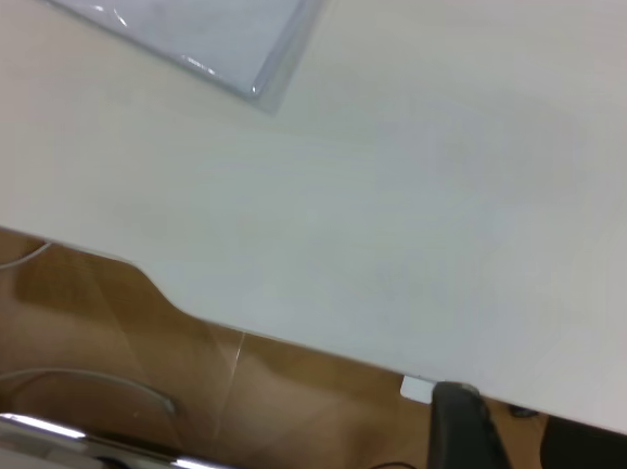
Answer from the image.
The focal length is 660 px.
Tell me the distance between the camera and the spot at (143, 264). In inches, please.

17.4 inches

Tell me the distance between the camera and the spot at (259, 458). In inches, please.

20.5 inches

Tell me the distance between the camera and the spot at (592, 347). In inches, please.

17.0 inches

Tell me the distance between the camera and the spot at (527, 320). In inches, please.

17.1 inches

Tell me the distance between the camera and the spot at (525, 235). In inches, please.

17.5 inches

Tell me the distance between the camera and the spot at (366, 350). In inches, please.

17.0 inches

